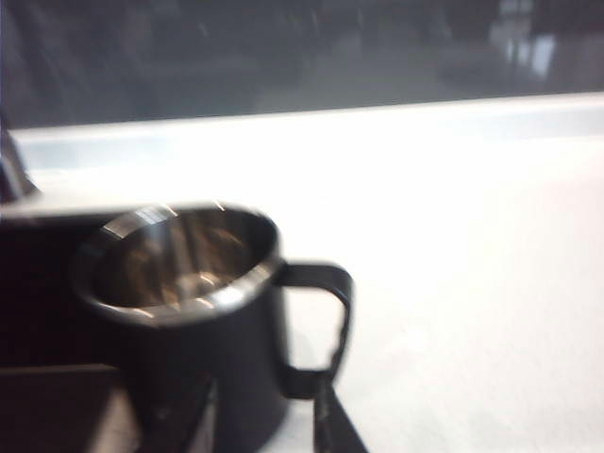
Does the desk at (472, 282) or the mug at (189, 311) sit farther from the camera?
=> desk
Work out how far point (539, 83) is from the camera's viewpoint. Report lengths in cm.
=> 52.9
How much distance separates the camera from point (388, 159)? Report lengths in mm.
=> 544
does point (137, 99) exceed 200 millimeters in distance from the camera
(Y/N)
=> Y
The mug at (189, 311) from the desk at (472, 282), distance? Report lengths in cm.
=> 23.8
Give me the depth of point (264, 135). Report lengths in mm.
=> 530
